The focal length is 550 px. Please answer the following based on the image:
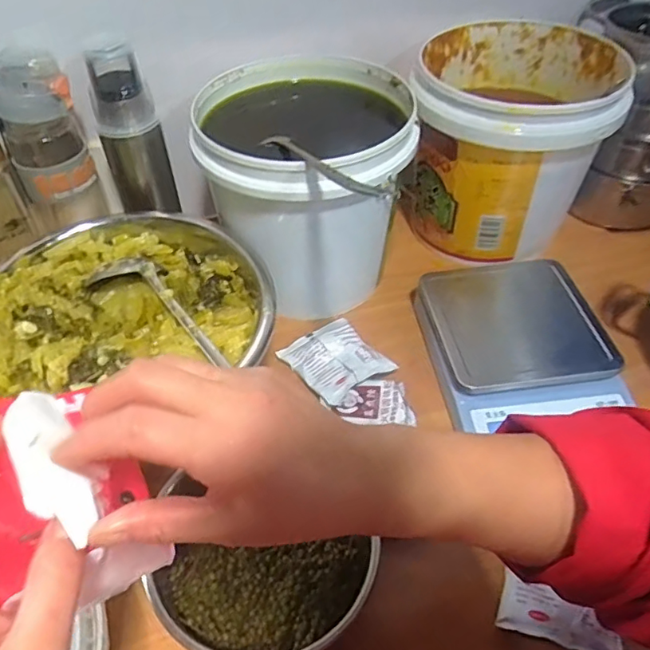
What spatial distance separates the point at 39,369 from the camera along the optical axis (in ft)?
1.300

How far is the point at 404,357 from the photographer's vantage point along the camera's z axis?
59.5 centimetres

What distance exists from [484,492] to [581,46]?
593mm

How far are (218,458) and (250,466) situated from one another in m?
0.013

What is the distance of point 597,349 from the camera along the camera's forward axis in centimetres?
52.4

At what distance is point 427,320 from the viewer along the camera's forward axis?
56.8cm

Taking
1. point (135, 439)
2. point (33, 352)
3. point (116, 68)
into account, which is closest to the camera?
point (135, 439)

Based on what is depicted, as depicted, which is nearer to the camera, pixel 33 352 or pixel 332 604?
pixel 332 604

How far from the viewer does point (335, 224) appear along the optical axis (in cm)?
51.1

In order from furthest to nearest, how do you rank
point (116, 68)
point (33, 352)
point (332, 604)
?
point (116, 68) > point (33, 352) > point (332, 604)

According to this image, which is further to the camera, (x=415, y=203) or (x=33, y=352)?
(x=415, y=203)

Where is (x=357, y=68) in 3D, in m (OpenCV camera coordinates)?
(0.033, -0.267, 0.583)

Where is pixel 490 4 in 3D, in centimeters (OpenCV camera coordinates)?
(19.8, -38.7, 68.7)

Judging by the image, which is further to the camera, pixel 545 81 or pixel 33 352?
pixel 545 81

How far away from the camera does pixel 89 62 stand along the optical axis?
0.495 metres

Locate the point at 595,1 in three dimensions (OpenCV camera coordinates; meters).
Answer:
(0.319, -0.383, 0.681)

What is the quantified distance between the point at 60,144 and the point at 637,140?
0.624m

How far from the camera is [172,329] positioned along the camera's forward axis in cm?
45.5

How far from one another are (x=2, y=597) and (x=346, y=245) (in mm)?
415

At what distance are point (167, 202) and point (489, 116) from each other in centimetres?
34.4

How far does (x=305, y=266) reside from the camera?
0.537 meters

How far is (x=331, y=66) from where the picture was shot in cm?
59.4

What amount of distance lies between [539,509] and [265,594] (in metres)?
0.212
